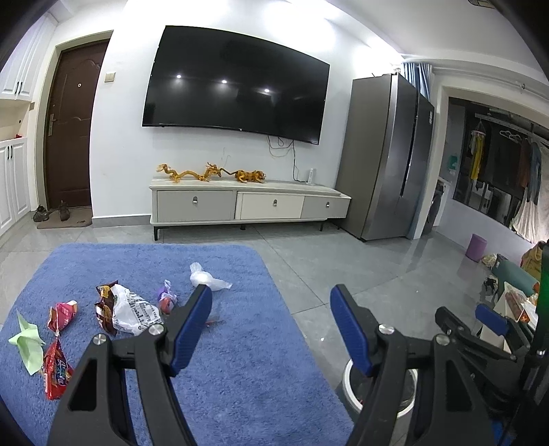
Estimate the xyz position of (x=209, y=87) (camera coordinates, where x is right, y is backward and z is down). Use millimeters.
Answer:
(-472, -1285, -1088)

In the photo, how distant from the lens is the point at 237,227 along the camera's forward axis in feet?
5.993

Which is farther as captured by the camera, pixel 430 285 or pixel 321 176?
pixel 321 176

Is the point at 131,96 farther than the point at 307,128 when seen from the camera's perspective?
No

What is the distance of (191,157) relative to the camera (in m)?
1.525

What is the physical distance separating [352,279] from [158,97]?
6.273 ft

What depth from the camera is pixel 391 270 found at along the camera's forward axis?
1532mm

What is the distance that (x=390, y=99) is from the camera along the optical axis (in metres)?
1.452

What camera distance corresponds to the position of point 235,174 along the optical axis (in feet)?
5.416

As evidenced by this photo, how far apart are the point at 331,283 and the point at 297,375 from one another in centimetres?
109.1

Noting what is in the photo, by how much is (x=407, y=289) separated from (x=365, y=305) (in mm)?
501

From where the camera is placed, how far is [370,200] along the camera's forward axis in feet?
6.108

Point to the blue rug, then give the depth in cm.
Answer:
(240, 370), 23.6 cm

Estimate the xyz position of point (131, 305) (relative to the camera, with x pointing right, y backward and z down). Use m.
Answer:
(-0.207, -0.248, 0.111)

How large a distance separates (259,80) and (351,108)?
110.1cm

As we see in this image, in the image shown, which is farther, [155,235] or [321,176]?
[321,176]

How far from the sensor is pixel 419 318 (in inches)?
39.04

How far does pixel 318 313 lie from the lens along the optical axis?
1008mm
